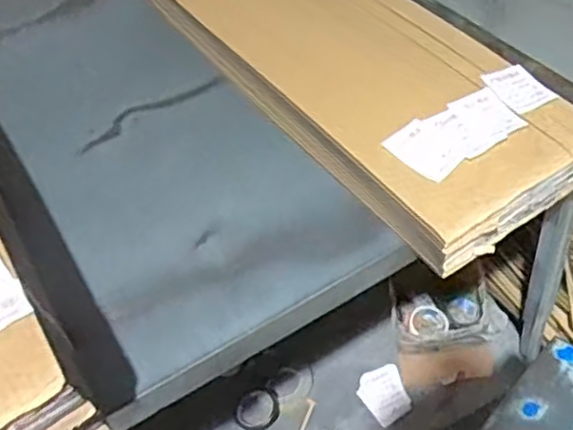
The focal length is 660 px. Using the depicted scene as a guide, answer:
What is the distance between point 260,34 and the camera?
1.161 metres

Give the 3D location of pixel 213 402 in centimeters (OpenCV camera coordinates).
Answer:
(-14.9, 40.7, 148.7)

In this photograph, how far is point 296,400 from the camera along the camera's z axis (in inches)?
59.30

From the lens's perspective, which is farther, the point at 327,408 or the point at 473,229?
the point at 327,408

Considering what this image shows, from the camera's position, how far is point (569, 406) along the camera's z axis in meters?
0.690

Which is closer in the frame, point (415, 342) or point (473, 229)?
point (473, 229)

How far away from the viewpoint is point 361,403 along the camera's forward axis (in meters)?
1.470

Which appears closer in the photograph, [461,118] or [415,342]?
[461,118]

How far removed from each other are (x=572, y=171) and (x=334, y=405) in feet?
2.748

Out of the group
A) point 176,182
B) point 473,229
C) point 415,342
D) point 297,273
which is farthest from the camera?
point 415,342

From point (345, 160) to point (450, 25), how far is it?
0.328m

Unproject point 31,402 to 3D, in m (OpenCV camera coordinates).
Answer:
(-0.222, 0.169, 0.651)

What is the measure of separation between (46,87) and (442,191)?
0.858 metres

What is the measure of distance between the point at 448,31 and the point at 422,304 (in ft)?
2.396

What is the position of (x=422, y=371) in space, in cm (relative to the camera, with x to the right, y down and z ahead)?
(31.0, 35.7, 146.8)

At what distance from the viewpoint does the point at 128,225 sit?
0.984m

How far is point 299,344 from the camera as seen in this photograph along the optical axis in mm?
1584

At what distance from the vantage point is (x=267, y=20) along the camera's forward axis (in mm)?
1171

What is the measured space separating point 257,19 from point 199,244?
17.51 inches

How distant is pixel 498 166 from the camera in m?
0.859

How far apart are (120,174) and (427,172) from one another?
481mm

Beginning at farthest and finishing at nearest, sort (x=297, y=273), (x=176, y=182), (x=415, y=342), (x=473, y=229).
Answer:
(x=415, y=342)
(x=176, y=182)
(x=297, y=273)
(x=473, y=229)

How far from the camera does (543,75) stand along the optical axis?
962 millimetres
